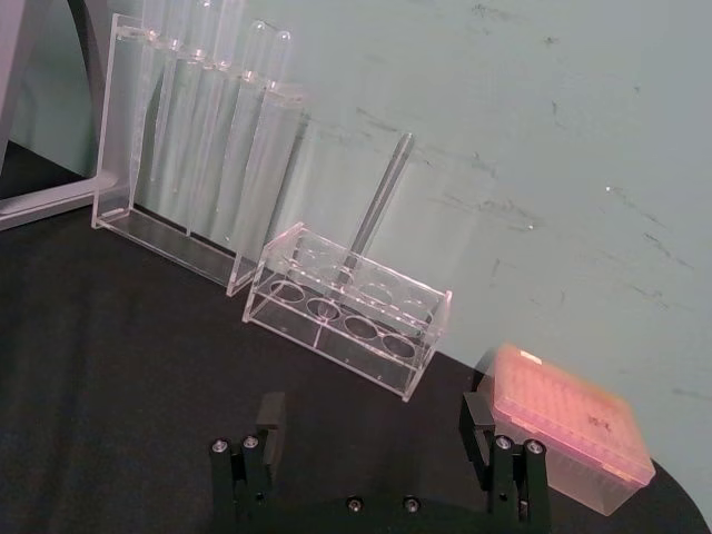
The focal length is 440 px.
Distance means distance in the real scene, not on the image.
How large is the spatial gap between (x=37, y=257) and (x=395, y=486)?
1.062ft

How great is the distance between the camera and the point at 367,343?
395mm

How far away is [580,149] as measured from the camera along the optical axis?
1.104 ft

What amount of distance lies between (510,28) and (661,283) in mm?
236

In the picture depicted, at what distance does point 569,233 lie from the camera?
0.361 m

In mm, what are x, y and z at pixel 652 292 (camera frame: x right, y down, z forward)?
(247, 21, 359)

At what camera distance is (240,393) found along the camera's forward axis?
0.996 ft

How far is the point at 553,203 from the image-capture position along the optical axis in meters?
0.356

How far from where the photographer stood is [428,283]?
0.413 metres

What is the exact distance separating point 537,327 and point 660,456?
0.172 m

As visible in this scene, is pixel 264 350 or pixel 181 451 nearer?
pixel 181 451

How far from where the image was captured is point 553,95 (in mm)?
328

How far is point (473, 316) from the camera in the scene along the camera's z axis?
41.2 centimetres

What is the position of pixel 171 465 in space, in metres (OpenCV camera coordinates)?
(-0.102, 0.111, 0.244)

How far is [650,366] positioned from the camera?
0.381m

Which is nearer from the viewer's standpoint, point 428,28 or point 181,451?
point 181,451

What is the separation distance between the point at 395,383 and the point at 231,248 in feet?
0.728

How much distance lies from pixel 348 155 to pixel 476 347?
0.218 meters

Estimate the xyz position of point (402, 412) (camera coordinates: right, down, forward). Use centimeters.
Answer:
(3.9, 11.4, 34.5)

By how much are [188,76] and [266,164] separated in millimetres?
107
